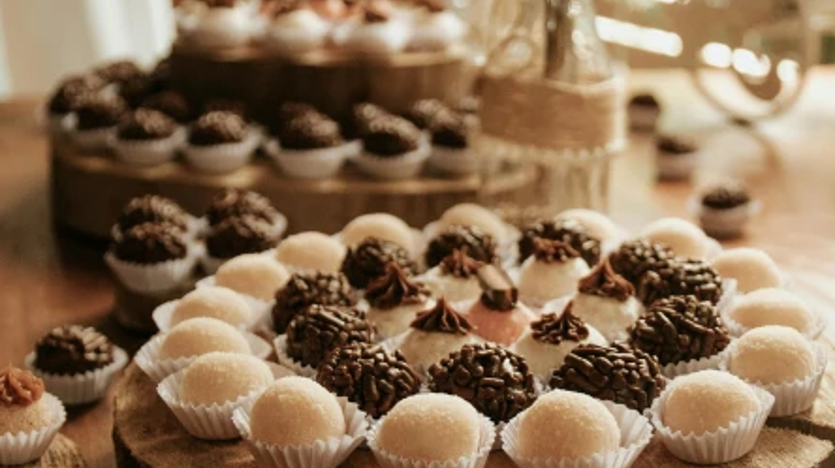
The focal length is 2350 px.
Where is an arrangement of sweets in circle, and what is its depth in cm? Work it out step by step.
Position in the image: (465, 343)
Edge pixels: (155, 320), (820, 365)
Size in pixels = sqrt((820 - 155)^2 + (365 - 320)^2) = 667 px
Real size: about 21.3 cm
Depth = focal length * real size / size in pixels = 2350 * 21.3 / 667 = 75.0 cm
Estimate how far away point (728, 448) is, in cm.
69.5
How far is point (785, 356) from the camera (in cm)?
72.7
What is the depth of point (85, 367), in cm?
81.2
